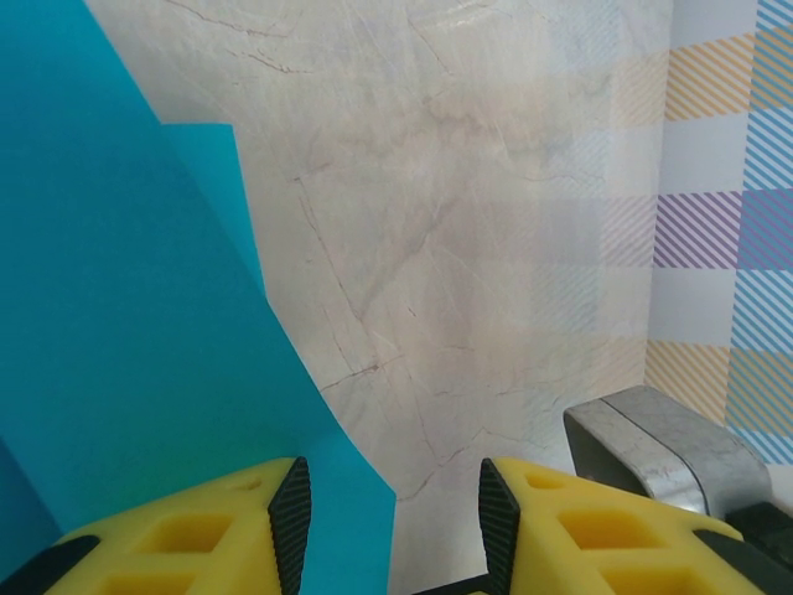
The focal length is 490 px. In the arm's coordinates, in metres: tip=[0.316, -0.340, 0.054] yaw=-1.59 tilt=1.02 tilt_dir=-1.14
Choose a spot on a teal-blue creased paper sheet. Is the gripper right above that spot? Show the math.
Teal-blue creased paper sheet: pixel (153, 374)
Spot straight below the gripper: (287, 451)
Gap right in the image ≈ -0.029 m
Gap up in the image ≈ 0.023 m
Image right, in the arm's axes = (cos(yaw), sin(yaw)) = (cos(-1.59), sin(-1.59)) = (-0.019, -1.000)
Image up, in the arm's axes = (-sin(yaw), cos(yaw)) = (1.000, -0.019)
Move = gap right × image right + gap up × image up = -0.029 × (-0.019, -1.000) + 0.023 × (1.000, -0.019) = (0.024, 0.029) m
New position = tip + move = (0.316, -0.340) + (0.024, 0.029) = (0.340, -0.311) m
Length of the move = √(0.024² + 0.029²) = 0.038 m
Lined up (within 0.02 m)? 0.038 ≥ 0.02, so no
